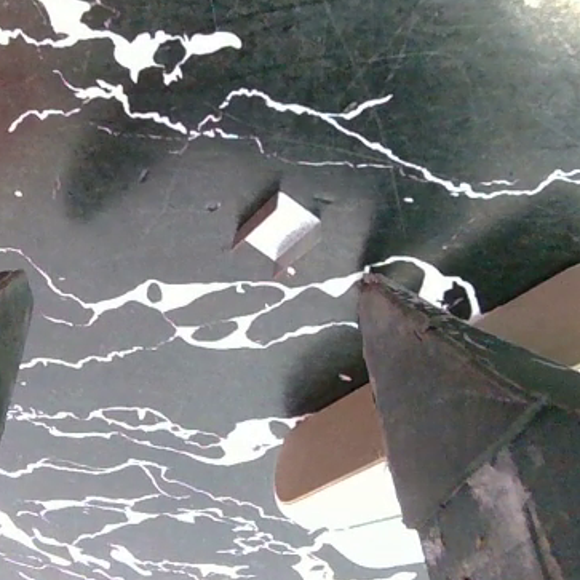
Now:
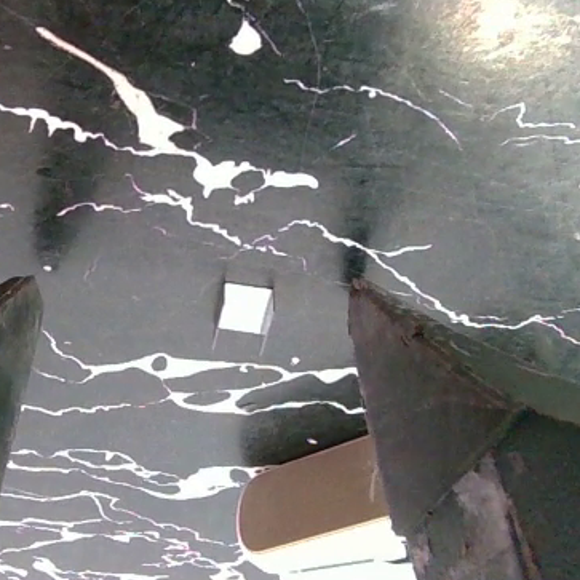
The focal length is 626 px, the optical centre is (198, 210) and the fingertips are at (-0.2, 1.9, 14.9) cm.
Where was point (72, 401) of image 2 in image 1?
[87, 349]
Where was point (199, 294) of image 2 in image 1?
[165, 200]
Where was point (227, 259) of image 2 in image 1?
[180, 153]
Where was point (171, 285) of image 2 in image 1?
[135, 193]
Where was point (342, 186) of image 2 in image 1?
[267, 38]
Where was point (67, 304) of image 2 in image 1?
[48, 232]
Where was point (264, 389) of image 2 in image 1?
[270, 312]
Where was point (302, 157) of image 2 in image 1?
[214, 12]
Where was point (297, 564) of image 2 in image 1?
[343, 522]
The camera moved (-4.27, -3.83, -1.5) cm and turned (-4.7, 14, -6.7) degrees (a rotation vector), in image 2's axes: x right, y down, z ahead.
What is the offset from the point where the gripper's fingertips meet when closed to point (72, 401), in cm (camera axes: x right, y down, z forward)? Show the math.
In image 1: (87, 349)
Lens distortion: small
With the camera's turn undone = (87, 349) rotated by (4.7, -14, 6.7) degrees = (-92, 281)
Disparity in x = -92 - 72 = -164 px
Pixels from centre = -92 - 198 = -290 px
Depth = (focal length · move right - pixels from centre · move ahead) / disparity = (626 · (-4.27) - (-290) · (-1.5)) / (-164) = (-2673.02 - 435) / (-164) = -3108.02 / (-164) = 19.0 cm
Right of the camera = (x - centre x) · depth / focal length = (72 - 198) · 19.0 / 626 = -3.8 cm
Down from the camera = (y - centre y) · depth / focal length = (401 - 210) · 19.0 / 626 = 5.8 cm
From the fingertips = (right, down, depth) - fingertips = (-3.8, 5.8, 19.0) - (-0.2, 1.9, 14.9) = (-3.6, 3.9, 4.1) cm
Would closing now pinch that exact spot? no
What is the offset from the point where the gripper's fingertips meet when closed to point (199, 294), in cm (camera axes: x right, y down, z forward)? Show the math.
In image 1: (165, 200)
Lens distortion: small
With the camera's turn undone = (165, 200) rotated by (4.7, -14, 6.7) degrees = (11, 133)
Disparity in x = 11 - 199 = -188 px
Pixels from centre = 11 - 198 = -187 px
Depth = (focal length · move right - pixels from centre · move ahead) / disparity = (626 · (-4.27) - (-187) · (-1.5)) / (-188) = (-2673.02 - 280.5) / (-188) = -2953.52 / (-188) = 15.7 cm
Right of the camera = (x - centre x) · depth / focal length = (199 - 198) · 15.7 / 626 = 0.0 cm
Down from the camera = (y - centre y) · depth / focal length = (294 - 210) · 15.7 / 626 = 2.1 cm
From the fingertips = (right, down, depth) - fingertips = (0.0, 2.1, 15.7) - (-0.2, 1.9, 14.9) = (0.2, 0.2, 0.8) cm
Would closing now pinch that exact spot? yes
